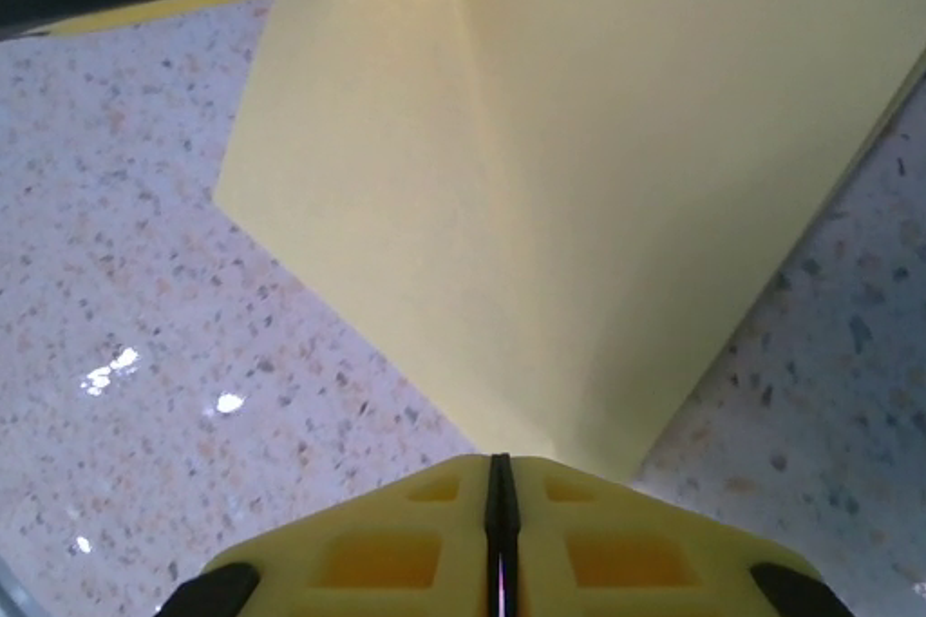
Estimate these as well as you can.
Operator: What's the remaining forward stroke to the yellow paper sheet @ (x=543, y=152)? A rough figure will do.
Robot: Approx. 3 centimetres.
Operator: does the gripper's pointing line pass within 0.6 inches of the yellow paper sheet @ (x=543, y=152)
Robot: No
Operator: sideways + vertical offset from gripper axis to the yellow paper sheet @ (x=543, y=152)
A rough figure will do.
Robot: Right by 1 centimetre, up by 4 centimetres.
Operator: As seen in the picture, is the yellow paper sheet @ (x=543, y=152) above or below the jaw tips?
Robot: The yellow paper sheet @ (x=543, y=152) appears above the jaw tips in the picture.
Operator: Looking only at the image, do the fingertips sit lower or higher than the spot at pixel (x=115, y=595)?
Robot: The fingertips are higher in the image.
